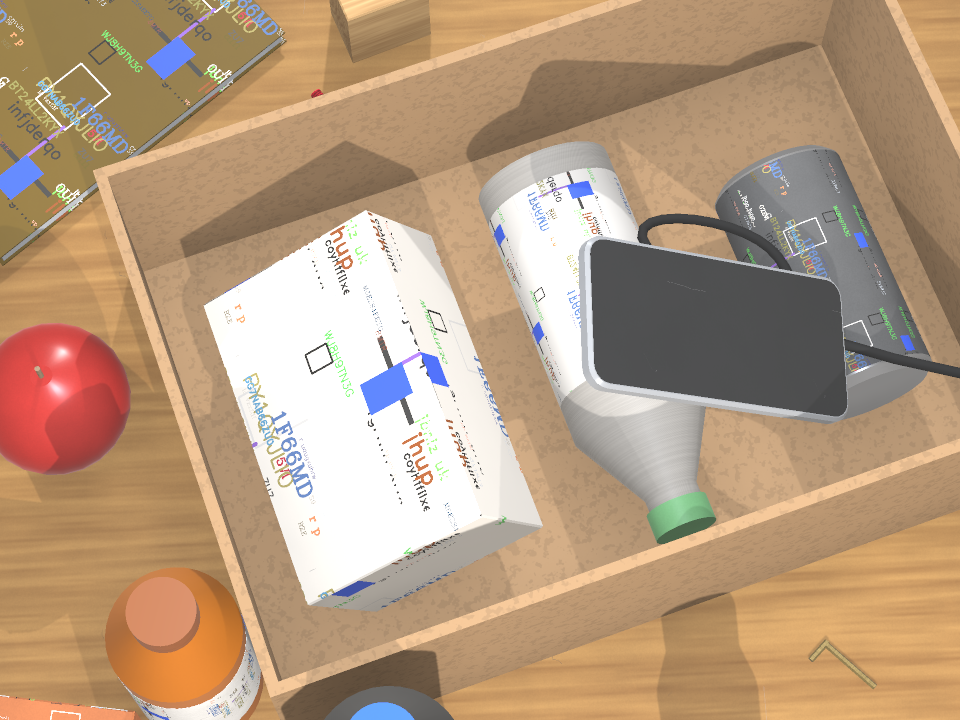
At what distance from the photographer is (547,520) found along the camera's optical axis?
1160 mm

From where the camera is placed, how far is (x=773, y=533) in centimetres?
106.6

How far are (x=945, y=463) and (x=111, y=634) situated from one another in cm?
37.4

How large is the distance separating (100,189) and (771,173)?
1.046 ft

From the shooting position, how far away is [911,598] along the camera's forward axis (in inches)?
45.23

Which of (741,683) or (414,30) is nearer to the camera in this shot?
(741,683)

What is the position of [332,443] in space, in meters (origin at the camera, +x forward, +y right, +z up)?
(1.097, -0.068, -0.038)

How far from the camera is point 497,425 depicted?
112.1 centimetres

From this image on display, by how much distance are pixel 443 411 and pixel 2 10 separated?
0.356 m

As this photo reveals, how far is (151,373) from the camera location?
1191mm

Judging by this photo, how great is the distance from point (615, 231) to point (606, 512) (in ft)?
0.448

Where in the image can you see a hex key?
(842,660)

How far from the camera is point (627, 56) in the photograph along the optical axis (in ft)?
3.855

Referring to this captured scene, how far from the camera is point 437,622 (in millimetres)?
1144

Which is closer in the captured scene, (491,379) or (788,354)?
(788,354)

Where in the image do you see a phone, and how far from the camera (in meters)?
(711, 331), 1.069 meters

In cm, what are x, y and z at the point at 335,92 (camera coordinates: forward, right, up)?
(110.9, -6.7, 12.4)

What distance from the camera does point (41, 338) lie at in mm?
1131
